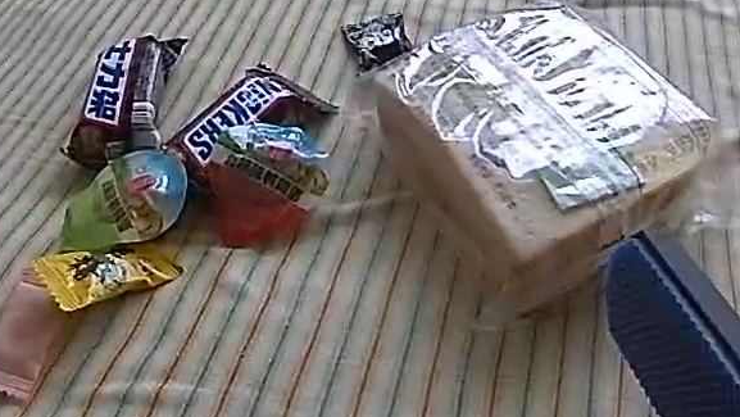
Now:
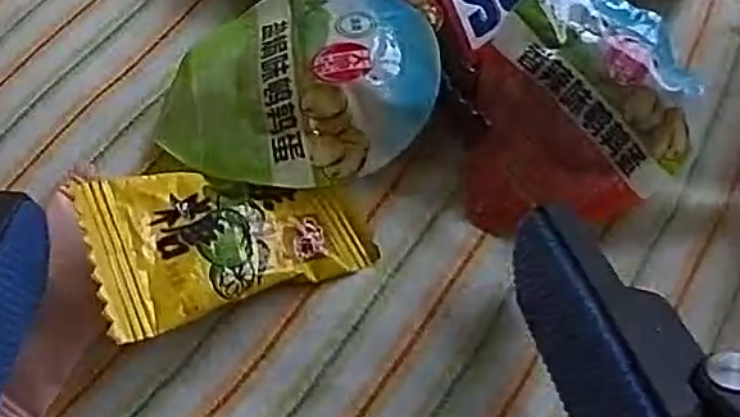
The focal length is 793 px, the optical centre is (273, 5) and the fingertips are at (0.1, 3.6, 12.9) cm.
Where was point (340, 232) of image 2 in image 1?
[161, 264]
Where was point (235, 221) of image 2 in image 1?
[107, 261]
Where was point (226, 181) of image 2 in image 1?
[99, 248]
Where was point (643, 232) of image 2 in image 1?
[317, 229]
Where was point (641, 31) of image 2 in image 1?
[287, 135]
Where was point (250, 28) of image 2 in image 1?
[96, 187]
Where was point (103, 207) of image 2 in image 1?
[44, 266]
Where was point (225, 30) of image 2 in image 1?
[83, 193]
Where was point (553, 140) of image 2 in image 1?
[251, 195]
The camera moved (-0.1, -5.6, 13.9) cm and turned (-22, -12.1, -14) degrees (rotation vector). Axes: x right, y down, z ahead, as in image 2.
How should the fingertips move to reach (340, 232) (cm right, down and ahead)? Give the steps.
Match in image 1: (161, 264)
Lens distortion: small
Corrected for the turn = (161, 264) rotated by (22, 12.1, 14) degrees = (311, -61)
Disparity in y = -61 − 232 = -293 px
Pixels from centre = -61 − 5 = -66 px
Depth = (focal length × move down − pixels from centre × move ahead) ÷ disparity = (793 × (-5.6) − (-66) × 13.9) ÷ (-293) = (-4440.8 − (-917.4)) ÷ (-293) = -3523.4 ÷ (-293) = 12.0 cm
Right of the camera ≈ 1.0 cm
Down from the camera ≈ 3.6 cm
Offset = (right, down, depth) − fingertips = (1.0, 3.6, 12.0) − (0.1, 3.6, 12.9) = (0.9, 0.0, -0.9) cm
Between the fingers? yes
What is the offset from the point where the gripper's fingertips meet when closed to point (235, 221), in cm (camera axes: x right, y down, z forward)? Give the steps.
Match in image 1: (107, 261)
Lens distortion: noticeable, but triangulation still works here
Corrected for the turn = (107, 261) rotated by (22, 12.1, 14) degrees = (263, -77)
Disparity in y = -77 − 221 = -298 px
Pixels from centre = -77 − 5 = -82 px
Depth = (focal length × move down − pixels from centre × move ahead) ÷ disparity = (793 × (-5.6) − (-82) × 13.9) ÷ (-298) = (-4440.8 − (-1139.8)) ÷ (-298) = -3301 ÷ (-298) = 11.1 cm
Right of the camera = (x − centre x) × depth ÷ focal length = (235 − 273) × 11.1 ÷ 793 = -0.5 cm
Down from the camera = (y − centre y) × depth ÷ focal length = (221 − 5) × 11.1 ÷ 793 = 3.0 cm
Offset = (right, down, depth) − fingertips = (-0.5, 3.0, 11.1) − (0.1, 3.6, 12.9) = (-0.6, -0.6, -1.8) cm
Between the fingers? yes
